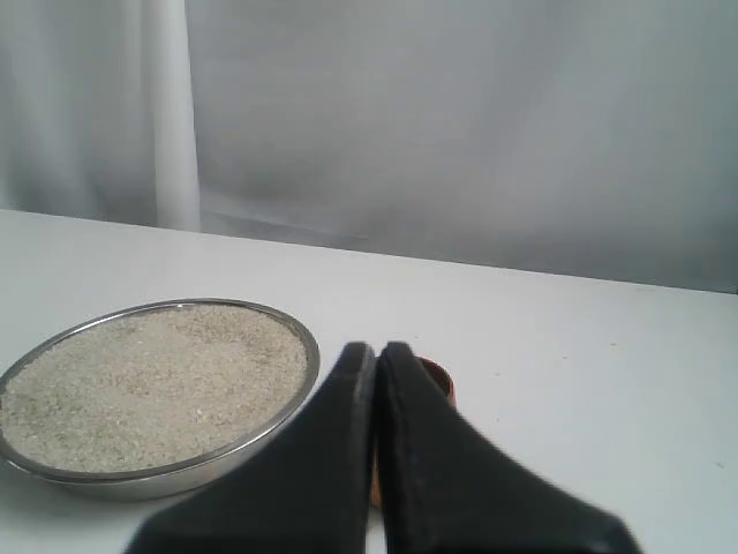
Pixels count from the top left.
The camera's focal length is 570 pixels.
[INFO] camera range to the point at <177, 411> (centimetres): 39.2
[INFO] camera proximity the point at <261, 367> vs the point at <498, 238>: point at <261, 367>
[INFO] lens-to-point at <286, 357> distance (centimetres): 46.5
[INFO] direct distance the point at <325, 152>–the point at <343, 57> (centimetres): 13.7
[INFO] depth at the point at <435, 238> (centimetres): 84.5
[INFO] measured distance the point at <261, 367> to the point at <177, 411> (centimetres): 8.3
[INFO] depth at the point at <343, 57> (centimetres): 77.7
